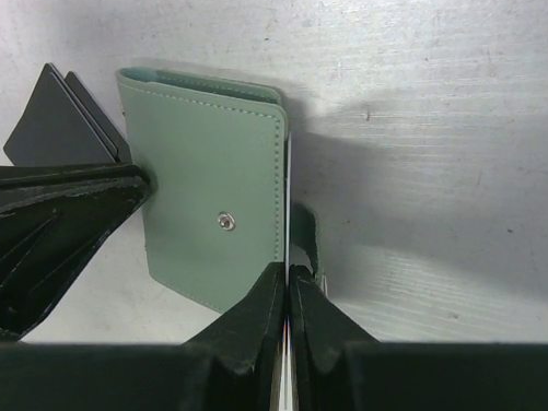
shallower of the spot at pixel (8, 157) and the spot at pixel (16, 18): The spot at pixel (16, 18).
camera-to-spot at pixel (86, 320) distance: 12.5 in.
the spot at pixel (67, 179) / the spot at pixel (86, 320) distance: 7.1 in.
the spot at pixel (234, 144) depth value: 6.4 in.
distance from the spot at pixel (8, 157) to the spot at pixel (16, 18): 3.8 in.
the spot at pixel (67, 179)/the spot at pixel (348, 96) closer to camera: The spot at pixel (348, 96).
